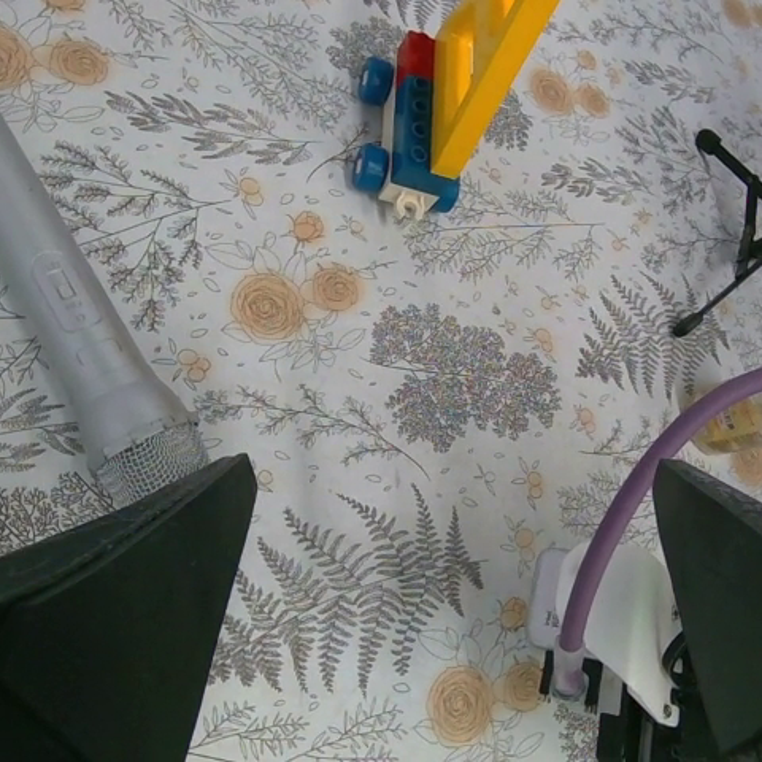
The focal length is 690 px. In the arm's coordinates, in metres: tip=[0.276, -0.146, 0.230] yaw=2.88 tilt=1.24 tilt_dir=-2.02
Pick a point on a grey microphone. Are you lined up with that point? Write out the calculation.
Grey microphone: at (137, 424)
Going straight down, the gripper lands at: (248, 550)
Offset right in the picture ≈ -0.059 m
Offset up in the picture ≈ 0.045 m
Picture right, in the arm's axes = (cos(yaw), sin(yaw)) = (cos(2.88), sin(2.88)) = (-0.966, 0.259)
Picture up, in the arm's axes = (-sin(yaw), cos(yaw)) = (-0.259, -0.966)
Move = offset right × picture right + offset up × picture up = -0.059 × (-0.966, 0.259) + 0.045 × (-0.259, -0.966) = (0.045, -0.059) m
Target = tip + move = (0.276, -0.146) + (0.045, -0.059) = (0.321, -0.205) m
Distance to move = √(0.045² + (-0.059)²) = 0.074 m
Lined up (within 0.02 m)? 0.074 ≥ 0.02, so no
